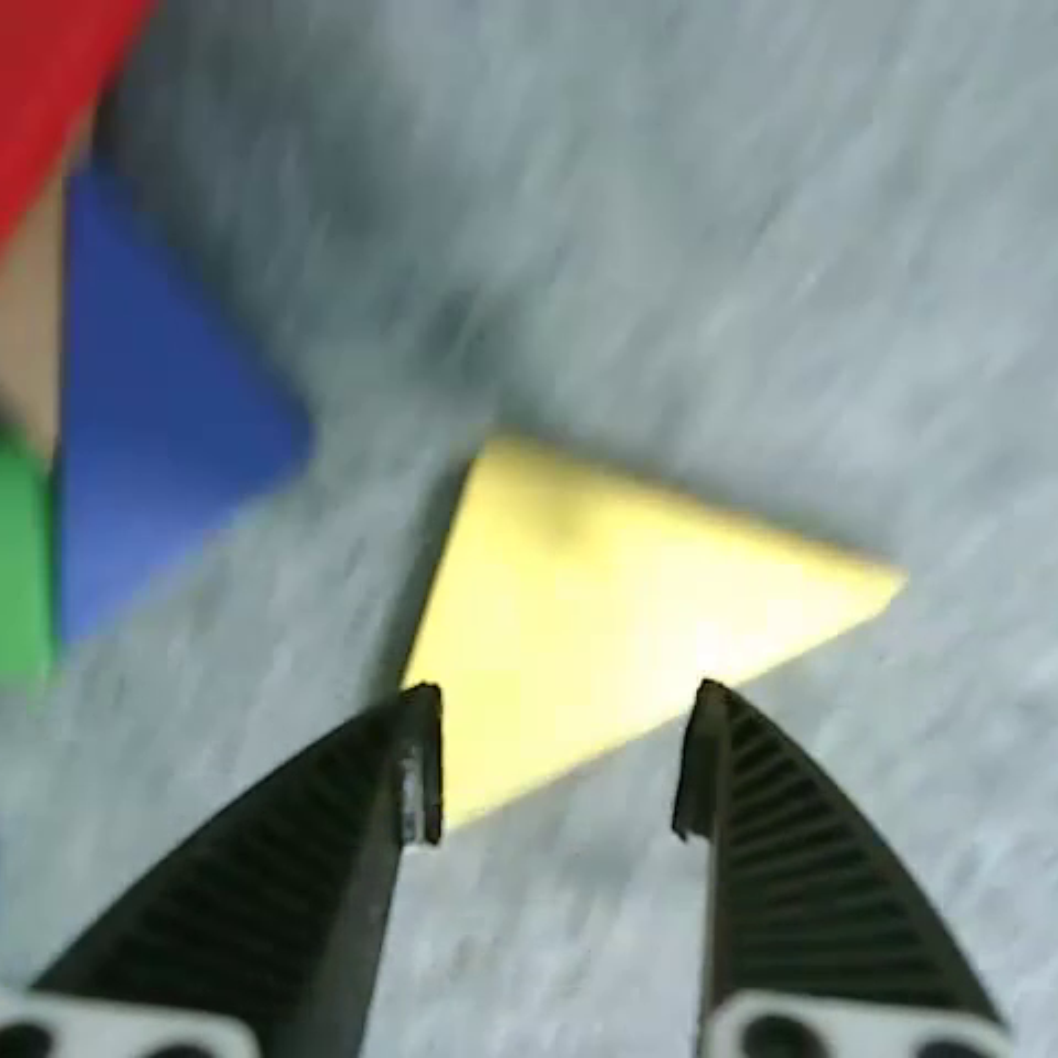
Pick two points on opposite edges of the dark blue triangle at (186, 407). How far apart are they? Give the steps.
Physical span ≈ 3.3 cm
Endpoints: (62, 404), (302, 410)
Apparent span = √((302 - 62)² + (410 - 404)²) = 240 px
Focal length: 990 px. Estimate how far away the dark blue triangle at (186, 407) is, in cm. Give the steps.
Distance = focal length × physical span / apparent span = 990 × 3.3 / 240 = 13.6 cm
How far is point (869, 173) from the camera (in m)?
0.149
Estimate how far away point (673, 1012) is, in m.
0.183
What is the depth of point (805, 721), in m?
0.171
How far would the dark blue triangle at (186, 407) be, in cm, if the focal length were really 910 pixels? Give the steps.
Distance = focal length × physical span / apparent span = 910 × 3.3 / 240 = 12.5 cm
